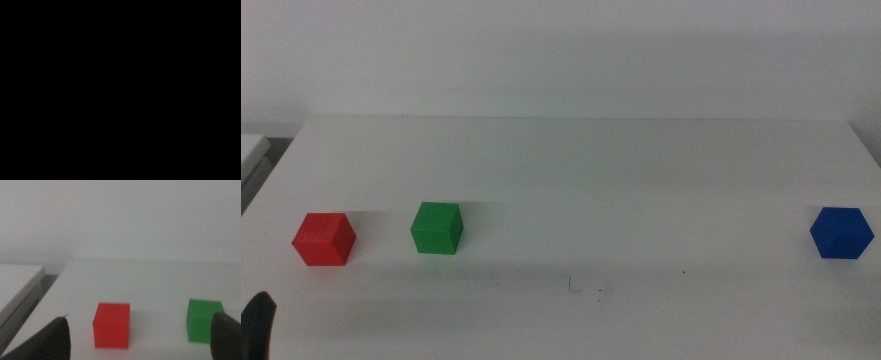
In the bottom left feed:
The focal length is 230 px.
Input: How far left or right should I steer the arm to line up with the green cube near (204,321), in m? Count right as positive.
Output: +0.108
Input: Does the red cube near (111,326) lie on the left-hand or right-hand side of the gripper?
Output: left
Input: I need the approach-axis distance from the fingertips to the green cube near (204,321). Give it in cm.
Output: 21.3
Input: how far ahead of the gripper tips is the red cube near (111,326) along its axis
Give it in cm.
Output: 19.4
